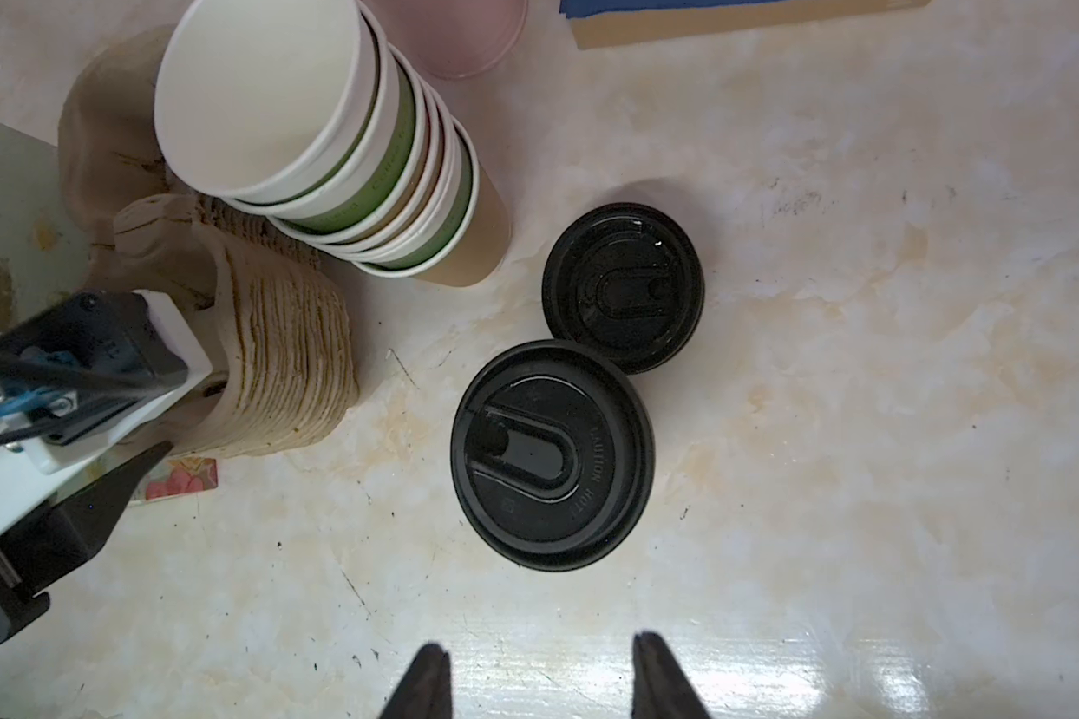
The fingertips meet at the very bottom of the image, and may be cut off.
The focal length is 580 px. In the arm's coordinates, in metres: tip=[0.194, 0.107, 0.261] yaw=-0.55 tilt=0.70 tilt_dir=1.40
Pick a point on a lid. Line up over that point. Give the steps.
Lid: at (551, 434)
Where the gripper would land: (680, 513)
Error right in the picture: about -0.040 m
Error up in the picture: about 0.039 m
Picture right, in the arm's axes = (cos(yaw), sin(yaw)) = (cos(-0.55), sin(-0.55)) = (0.853, -0.523)
Picture up, in the arm's axes = (-sin(yaw), cos(yaw)) = (0.523, 0.853)
Move = error right * picture right + error up * picture up = -0.040 * (0.853, -0.523) + 0.039 * (0.523, 0.853) = (-0.014, 0.054) m
New position = tip + move = (0.194, 0.107) + (-0.014, 0.054) = (0.180, 0.161) m
Distance to move = sqrt((-0.014)^2 + 0.054^2) = 0.056 m
Already lined up (within 0.02 m)? 0.056 >= 0.02, so no
